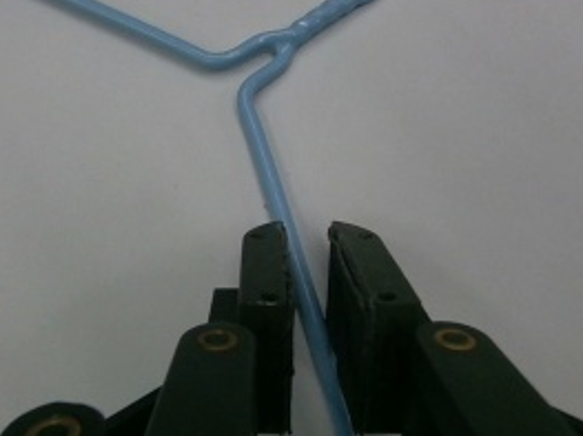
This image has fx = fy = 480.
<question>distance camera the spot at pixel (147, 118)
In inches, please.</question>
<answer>4.9 in or so.</answer>
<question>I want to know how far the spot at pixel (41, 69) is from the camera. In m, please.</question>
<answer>About 0.128 m.</answer>
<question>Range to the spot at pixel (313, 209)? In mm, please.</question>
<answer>It's about 109 mm away.</answer>
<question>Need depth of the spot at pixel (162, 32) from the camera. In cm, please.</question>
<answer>Maybe 13.1 cm.</answer>
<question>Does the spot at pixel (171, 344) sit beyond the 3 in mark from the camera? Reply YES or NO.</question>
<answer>YES.</answer>
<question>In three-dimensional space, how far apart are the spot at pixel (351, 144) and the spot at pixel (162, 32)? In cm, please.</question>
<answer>That's roughly 6.1 cm.</answer>
